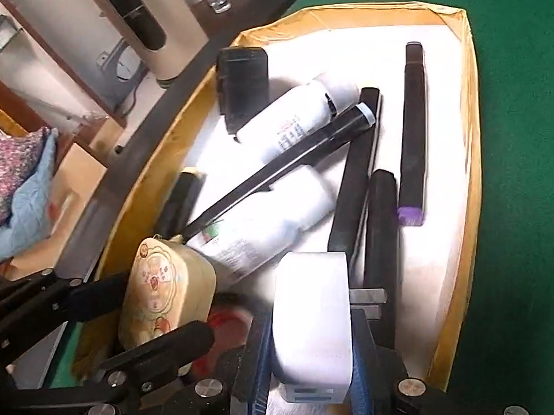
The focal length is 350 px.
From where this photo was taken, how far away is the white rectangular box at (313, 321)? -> 10.7 cm
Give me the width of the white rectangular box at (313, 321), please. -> 2.5 cm
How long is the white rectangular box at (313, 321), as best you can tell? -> 5.2 cm
